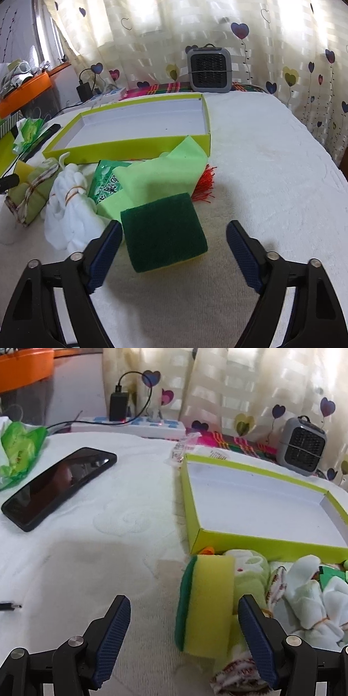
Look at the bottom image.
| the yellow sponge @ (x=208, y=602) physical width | 0.024 m. |
